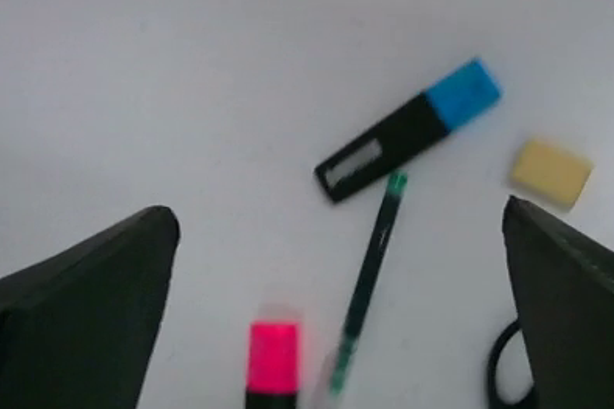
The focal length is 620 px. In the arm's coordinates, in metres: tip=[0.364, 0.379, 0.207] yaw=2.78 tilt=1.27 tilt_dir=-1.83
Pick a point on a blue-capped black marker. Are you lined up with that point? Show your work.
Blue-capped black marker: pixel (456, 100)
Where the gripper would land if lowered vertically: (462, 296)
Offset right in the image ≈ 0.008 m
Offset up in the image ≈ 0.094 m
Image right, in the arm's axes = (cos(yaw), sin(yaw)) = (cos(2.78), sin(2.78)) = (-0.935, 0.354)
Image up, in the arm's axes = (-sin(yaw), cos(yaw)) = (-0.354, -0.935)
Move = offset right * image right + offset up * image up = 0.008 * (-0.935, 0.354) + 0.094 * (-0.354, -0.935) = (-0.041, -0.085) m
Goal = tip + move = (0.364, 0.379) + (-0.041, -0.085) = (0.323, 0.294) m
Length of the move = sqrt((-0.041)^2 + (-0.085)^2) = 0.094 m
Lined up (within 0.02 m)? 0.094 >= 0.02, so no
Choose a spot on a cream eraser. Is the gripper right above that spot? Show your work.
Cream eraser: pixel (552, 171)
Where the gripper would land if lowered vertically: (462, 296)
Offset right in the image ≈ 0.049 m
Offset up in the image ≈ 0.053 m
Image right, in the arm's axes = (cos(yaw), sin(yaw)) = (cos(2.78), sin(2.78)) = (-0.935, 0.354)
Image up, in the arm's axes = (-sin(yaw), cos(yaw)) = (-0.354, -0.935)
Move = offset right * image right + offset up * image up = 0.049 * (-0.935, 0.354) + 0.053 * (-0.354, -0.935) = (-0.065, -0.032) m
Goal = tip + move = (0.364, 0.379) + (-0.065, -0.032) = (0.299, 0.347) m
Length of the move = sqrt((-0.065)^2 + (-0.032)^2) = 0.072 m
Lined up (within 0.02 m)? 0.072 >= 0.02, so no
